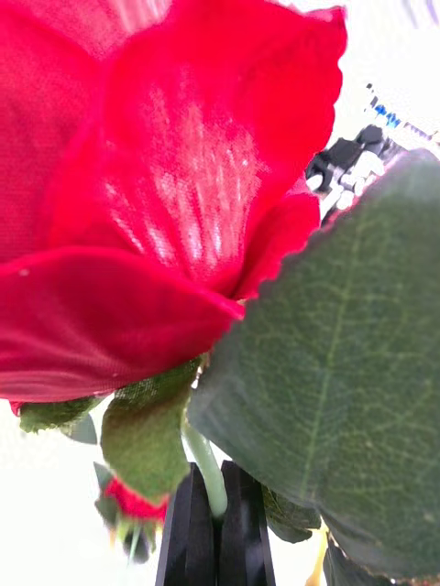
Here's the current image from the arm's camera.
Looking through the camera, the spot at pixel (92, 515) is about 386 millimeters away.
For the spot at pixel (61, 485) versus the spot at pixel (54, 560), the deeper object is the spot at pixel (61, 485).
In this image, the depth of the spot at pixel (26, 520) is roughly 350 millimeters.
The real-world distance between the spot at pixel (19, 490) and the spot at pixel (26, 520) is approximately 30 millimeters.
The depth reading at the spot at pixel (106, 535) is 381 millimeters.
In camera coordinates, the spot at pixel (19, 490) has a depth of 365 millimeters.
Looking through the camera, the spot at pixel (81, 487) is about 401 millimeters away.
